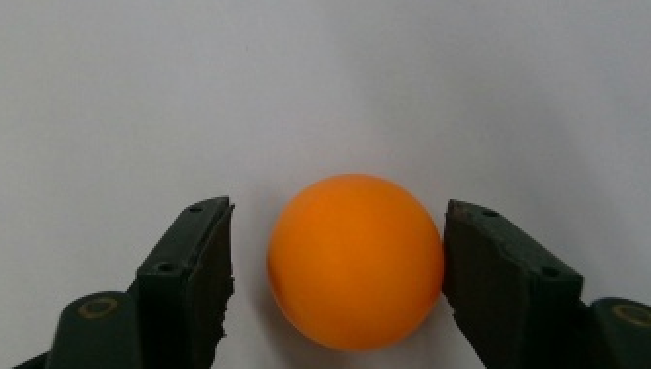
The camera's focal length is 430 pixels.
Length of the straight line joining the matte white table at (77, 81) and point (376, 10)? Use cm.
9.6
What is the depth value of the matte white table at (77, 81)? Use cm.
12.8
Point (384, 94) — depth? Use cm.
12.8
